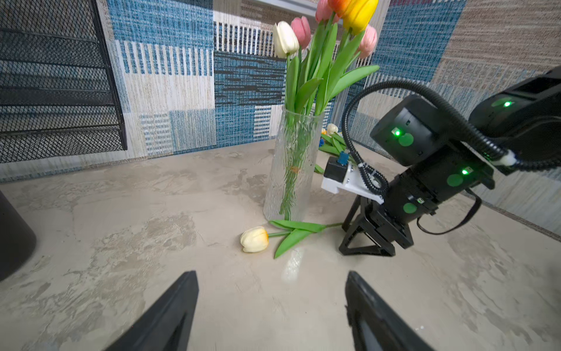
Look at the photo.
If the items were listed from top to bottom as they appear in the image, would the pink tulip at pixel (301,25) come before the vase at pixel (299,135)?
Yes.

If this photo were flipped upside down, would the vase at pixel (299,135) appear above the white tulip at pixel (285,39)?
Yes.

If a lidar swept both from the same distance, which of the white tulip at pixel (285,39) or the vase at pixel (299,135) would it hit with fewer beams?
The white tulip.

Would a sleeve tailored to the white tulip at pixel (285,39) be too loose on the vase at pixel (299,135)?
No.

